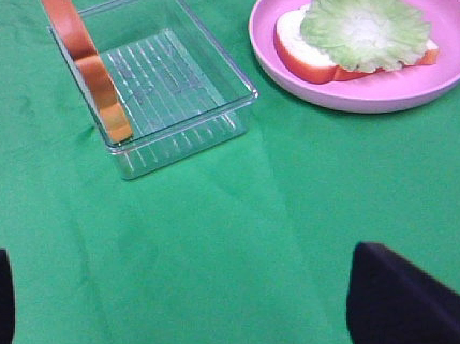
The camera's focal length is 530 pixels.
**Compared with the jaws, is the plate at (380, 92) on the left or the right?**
Right

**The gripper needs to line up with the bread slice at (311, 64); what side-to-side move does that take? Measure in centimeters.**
12.6 centimeters to the right

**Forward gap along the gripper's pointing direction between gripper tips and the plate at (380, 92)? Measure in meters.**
0.364 meters

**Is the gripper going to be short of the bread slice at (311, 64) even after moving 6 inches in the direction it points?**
Yes

